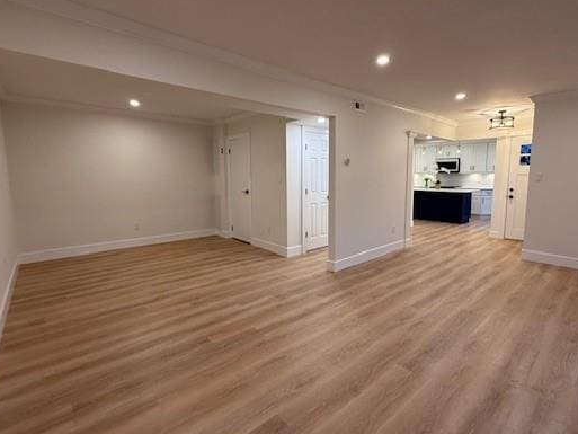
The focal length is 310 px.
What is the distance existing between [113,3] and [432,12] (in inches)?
86.3

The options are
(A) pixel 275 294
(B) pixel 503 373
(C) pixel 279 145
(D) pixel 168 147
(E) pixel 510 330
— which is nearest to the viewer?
(B) pixel 503 373

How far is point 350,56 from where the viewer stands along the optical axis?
2.90 meters

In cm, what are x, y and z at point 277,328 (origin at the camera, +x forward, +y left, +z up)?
(282, 9, -100)

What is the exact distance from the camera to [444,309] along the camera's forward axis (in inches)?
120

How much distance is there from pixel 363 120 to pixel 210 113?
2910mm

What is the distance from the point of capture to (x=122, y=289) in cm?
390

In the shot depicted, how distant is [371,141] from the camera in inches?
181

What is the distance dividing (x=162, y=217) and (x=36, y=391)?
4441 millimetres

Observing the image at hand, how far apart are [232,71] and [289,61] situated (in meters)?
0.57

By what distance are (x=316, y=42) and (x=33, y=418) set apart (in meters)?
3.22

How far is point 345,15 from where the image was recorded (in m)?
2.16

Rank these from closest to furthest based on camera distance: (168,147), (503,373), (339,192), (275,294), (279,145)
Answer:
(503,373)
(275,294)
(339,192)
(279,145)
(168,147)

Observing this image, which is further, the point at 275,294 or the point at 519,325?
the point at 275,294

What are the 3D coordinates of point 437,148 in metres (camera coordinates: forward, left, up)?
(9.06, -4.60, 2.12)

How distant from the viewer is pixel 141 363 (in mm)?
2405

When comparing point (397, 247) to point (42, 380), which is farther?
point (397, 247)

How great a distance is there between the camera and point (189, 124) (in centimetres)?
648

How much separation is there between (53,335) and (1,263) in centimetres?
119

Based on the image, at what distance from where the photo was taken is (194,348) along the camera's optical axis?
2.56 m

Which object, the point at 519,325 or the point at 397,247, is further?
the point at 397,247

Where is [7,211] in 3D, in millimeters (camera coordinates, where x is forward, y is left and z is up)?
(4117, 3448, 78)

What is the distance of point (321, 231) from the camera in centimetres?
558
